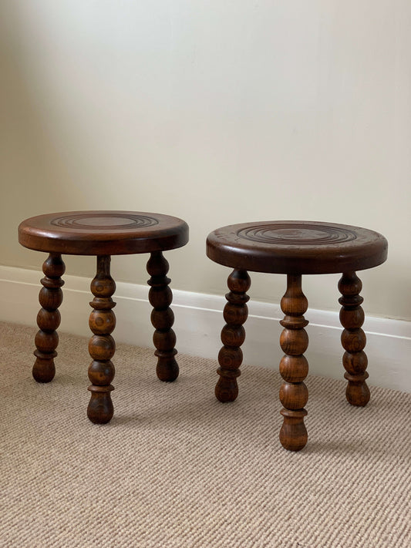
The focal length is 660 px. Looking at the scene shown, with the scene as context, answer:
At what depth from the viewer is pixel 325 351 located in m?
1.40

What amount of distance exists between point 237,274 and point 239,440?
30cm

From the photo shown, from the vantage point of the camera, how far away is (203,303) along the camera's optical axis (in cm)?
151

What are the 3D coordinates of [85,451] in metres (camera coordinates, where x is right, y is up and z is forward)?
(-0.20, -0.29, 1.09)

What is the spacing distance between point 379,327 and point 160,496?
24.1 inches

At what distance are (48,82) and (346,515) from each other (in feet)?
3.91

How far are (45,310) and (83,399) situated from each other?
195mm

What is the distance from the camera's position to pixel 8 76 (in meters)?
1.64

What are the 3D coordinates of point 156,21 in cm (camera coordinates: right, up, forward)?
(-11, 55, 143)

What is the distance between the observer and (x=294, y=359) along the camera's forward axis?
1.08 m

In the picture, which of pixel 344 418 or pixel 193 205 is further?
pixel 193 205

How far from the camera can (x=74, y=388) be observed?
1.34 meters

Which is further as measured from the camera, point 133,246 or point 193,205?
point 193,205

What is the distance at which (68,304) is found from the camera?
1673mm

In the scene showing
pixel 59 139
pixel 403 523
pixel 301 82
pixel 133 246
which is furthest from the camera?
pixel 59 139

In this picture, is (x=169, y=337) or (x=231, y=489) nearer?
(x=231, y=489)

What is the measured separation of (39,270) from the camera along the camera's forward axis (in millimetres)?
1706

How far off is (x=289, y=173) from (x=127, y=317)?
1.75 feet

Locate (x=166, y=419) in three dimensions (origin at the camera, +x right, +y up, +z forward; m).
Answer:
(-0.07, -0.27, 1.21)

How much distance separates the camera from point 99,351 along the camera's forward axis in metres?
1.16

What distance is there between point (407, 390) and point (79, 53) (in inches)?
41.2

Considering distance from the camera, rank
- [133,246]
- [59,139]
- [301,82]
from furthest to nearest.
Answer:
1. [59,139]
2. [301,82]
3. [133,246]

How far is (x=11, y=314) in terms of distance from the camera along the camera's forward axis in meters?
1.75
